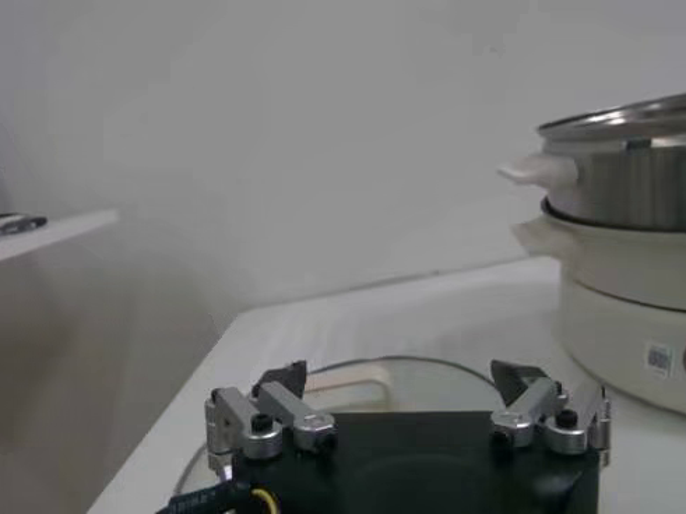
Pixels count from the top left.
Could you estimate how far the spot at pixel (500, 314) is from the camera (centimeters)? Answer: About 56.9 cm
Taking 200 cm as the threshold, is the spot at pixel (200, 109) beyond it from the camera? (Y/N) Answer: N
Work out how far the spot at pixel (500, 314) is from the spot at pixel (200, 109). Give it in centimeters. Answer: About 53.8 cm
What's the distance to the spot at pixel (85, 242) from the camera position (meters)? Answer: About 0.805 m
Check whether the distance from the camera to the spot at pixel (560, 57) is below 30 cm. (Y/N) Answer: N
